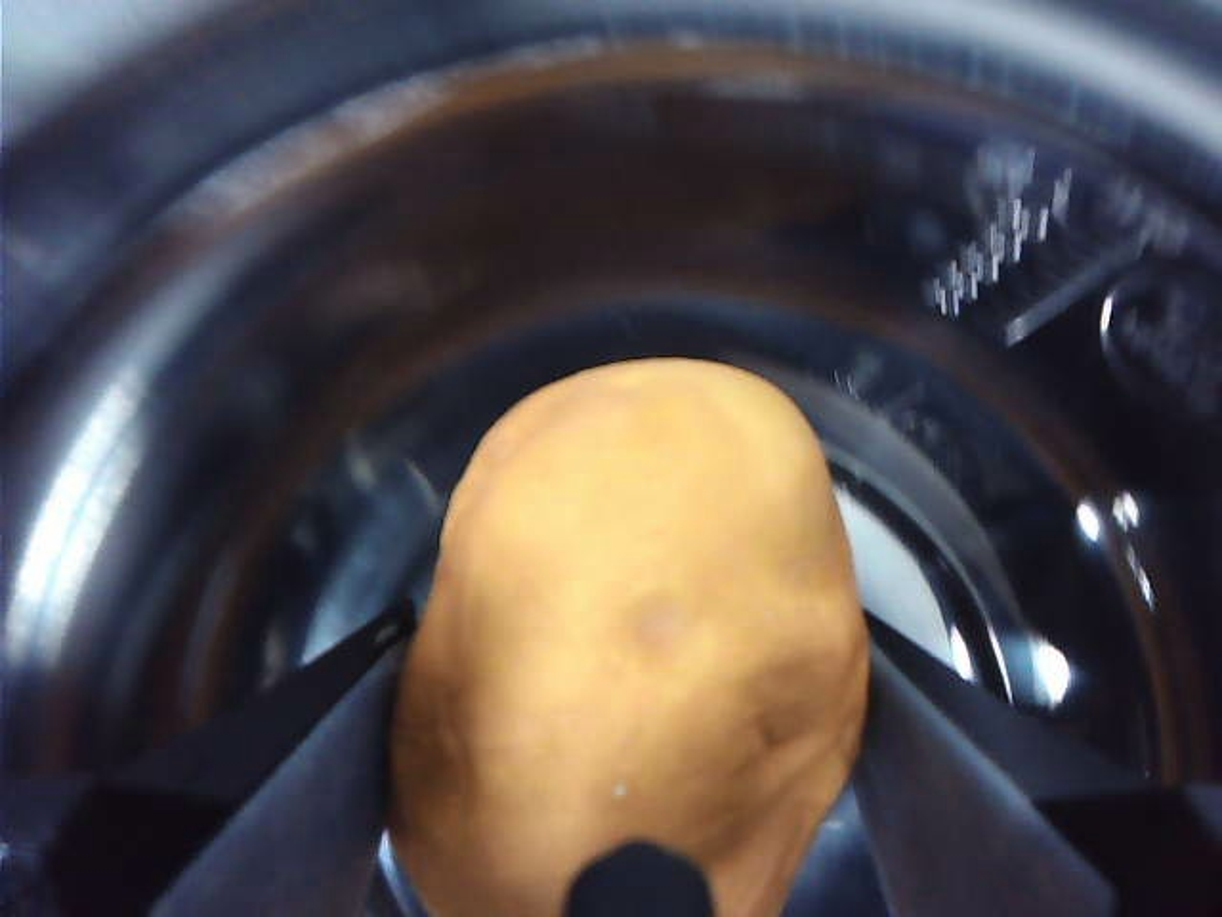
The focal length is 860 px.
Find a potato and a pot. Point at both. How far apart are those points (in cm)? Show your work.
Potato: pixel (638, 556), depth ≈ 8.8 cm
Pot: pixel (212, 400), depth ≈ 15.2 cm
Difference in the image plane ≈ 7.6 cm
Depth difference = 15.2 - 8.8 = 6.4 cm
Straight-line distance = √(difference in the image plane² + depth difference²) = √(7.6² + 6.4²) = 9.9 cm
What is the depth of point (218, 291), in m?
0.141
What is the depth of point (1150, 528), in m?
0.152
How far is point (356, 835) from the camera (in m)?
0.104
